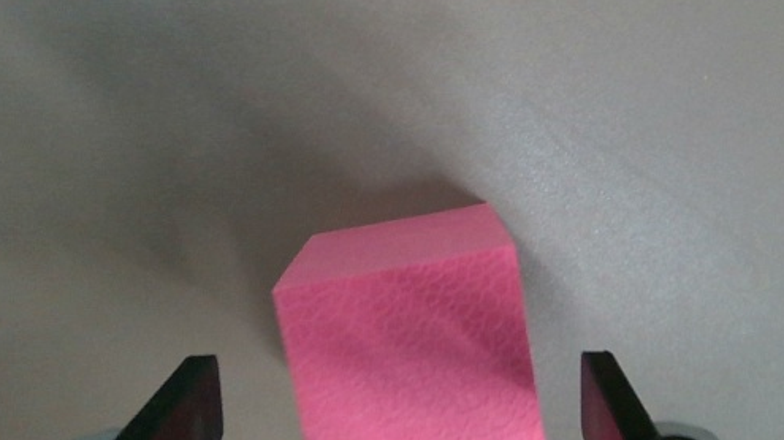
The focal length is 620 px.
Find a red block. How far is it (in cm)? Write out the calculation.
Pixel: (417, 377)
Endpoints: (292, 379), (526, 333)
Apparent size = √((526 - 292)² + (379 - 333)²) = 238 px
Physical size ≈ 5.9 cm
Distance = focal length × physical size / apparent size = 620 × 5.9 / 238 = 15.4 cm
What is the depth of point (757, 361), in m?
0.22
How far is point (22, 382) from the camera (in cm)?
20.3
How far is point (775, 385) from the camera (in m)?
0.22
